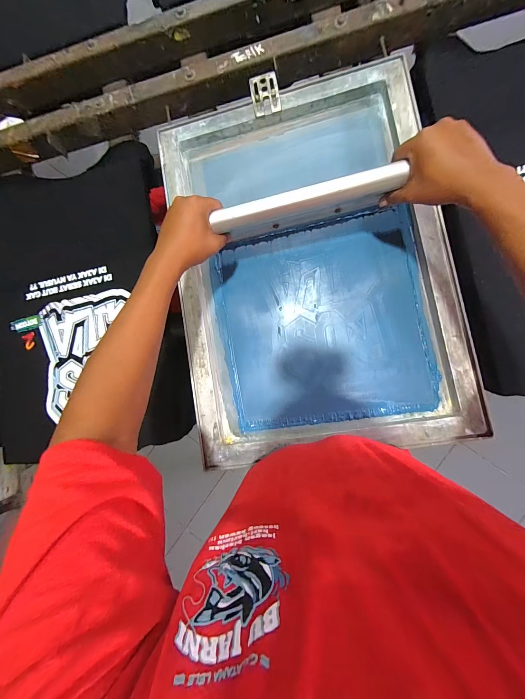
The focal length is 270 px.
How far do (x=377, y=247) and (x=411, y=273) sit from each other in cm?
7.6

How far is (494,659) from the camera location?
0.443 ft

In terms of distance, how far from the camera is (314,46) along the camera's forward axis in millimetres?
504

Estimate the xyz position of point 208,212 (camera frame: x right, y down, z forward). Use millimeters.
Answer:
(-74, -189, 367)

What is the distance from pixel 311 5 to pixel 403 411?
0.815 m

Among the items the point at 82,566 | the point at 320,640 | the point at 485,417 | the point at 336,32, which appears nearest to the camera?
the point at 320,640

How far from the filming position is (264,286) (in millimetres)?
514

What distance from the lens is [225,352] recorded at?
1.701 ft

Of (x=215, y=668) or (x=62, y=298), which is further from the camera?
(x=62, y=298)

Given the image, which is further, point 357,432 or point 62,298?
point 62,298

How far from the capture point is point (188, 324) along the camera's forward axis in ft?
1.666

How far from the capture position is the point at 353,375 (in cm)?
48.1

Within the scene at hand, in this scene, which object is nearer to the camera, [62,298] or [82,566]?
[82,566]

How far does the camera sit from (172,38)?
0.556m

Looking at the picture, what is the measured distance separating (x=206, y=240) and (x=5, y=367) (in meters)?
0.598

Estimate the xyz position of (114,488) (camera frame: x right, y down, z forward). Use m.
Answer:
(-0.123, 0.116, 0.223)

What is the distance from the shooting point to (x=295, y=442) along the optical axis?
46.7 cm

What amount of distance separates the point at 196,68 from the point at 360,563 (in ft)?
2.613

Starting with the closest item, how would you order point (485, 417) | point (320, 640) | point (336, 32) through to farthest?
point (320, 640)
point (485, 417)
point (336, 32)

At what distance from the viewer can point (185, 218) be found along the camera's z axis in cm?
34.7

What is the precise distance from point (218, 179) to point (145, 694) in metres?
0.661

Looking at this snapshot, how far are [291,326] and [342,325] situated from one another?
94 millimetres

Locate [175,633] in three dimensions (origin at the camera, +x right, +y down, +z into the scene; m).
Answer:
(-0.056, 0.183, 0.172)
